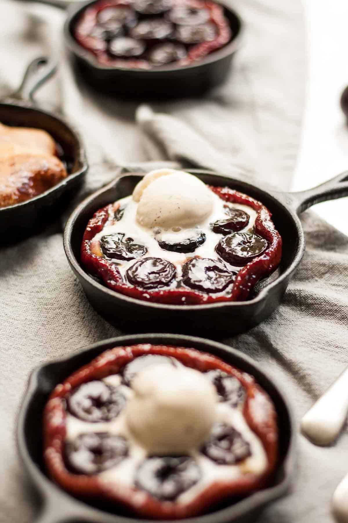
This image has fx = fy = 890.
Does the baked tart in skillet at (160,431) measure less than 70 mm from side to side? no
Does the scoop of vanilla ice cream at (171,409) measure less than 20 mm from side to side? no
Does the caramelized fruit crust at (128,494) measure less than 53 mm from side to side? no
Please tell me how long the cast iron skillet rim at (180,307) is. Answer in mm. Estimated 126 mm.
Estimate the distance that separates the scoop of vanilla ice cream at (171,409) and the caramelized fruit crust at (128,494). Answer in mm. That's roughly 43 mm.
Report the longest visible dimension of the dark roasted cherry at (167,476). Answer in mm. Somewhere around 28 mm.
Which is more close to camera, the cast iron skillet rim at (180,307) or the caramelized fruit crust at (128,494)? The nearer one is the caramelized fruit crust.
